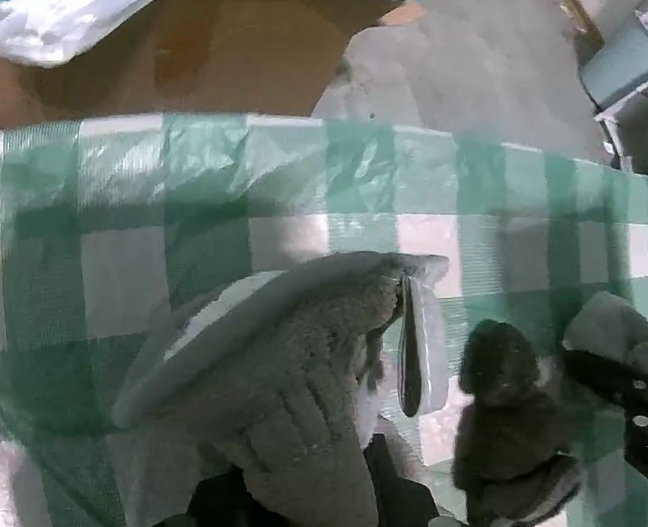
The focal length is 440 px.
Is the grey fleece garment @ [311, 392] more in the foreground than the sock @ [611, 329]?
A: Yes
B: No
A
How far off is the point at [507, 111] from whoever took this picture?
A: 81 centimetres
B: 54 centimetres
A
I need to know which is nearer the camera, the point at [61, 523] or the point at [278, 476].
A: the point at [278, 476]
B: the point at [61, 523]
A
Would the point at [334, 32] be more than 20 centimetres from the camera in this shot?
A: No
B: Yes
B
